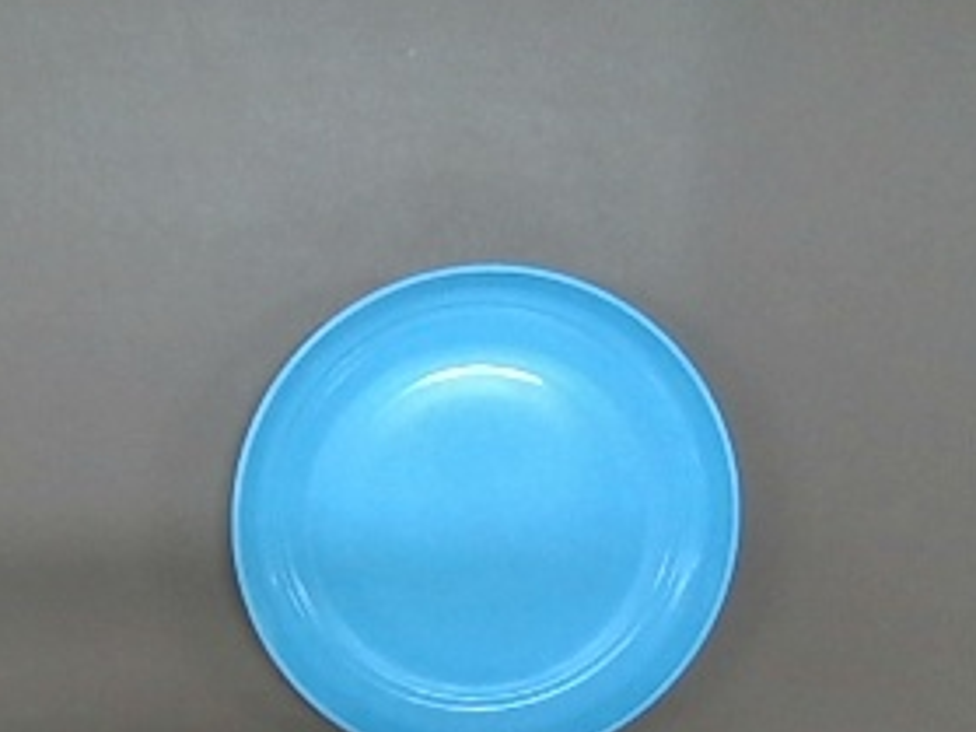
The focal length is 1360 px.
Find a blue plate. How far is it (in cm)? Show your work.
Position in the image: (484, 492)
Edge pixels: (232, 516), (736, 516)
Apparent size = 736 - 232 = 504 px
Actual size ~ 19.7 cm
Distance = focal length * actual size / apparent size = 1360 * 19.7 / 504 = 53.2 cm
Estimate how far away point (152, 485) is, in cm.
54.0
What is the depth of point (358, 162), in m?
0.525
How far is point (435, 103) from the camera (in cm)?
52.2
